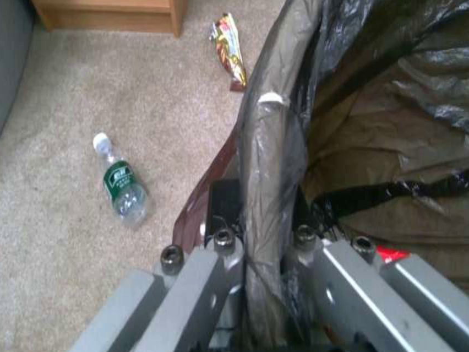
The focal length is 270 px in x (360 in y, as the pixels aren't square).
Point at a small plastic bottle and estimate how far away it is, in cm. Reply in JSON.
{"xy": [126, 192], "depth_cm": 52.5}
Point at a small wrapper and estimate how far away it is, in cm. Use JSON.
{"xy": [225, 35], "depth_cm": 73.1}
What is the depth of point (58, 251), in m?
0.544
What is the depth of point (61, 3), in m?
0.761
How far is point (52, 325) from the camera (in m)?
0.488
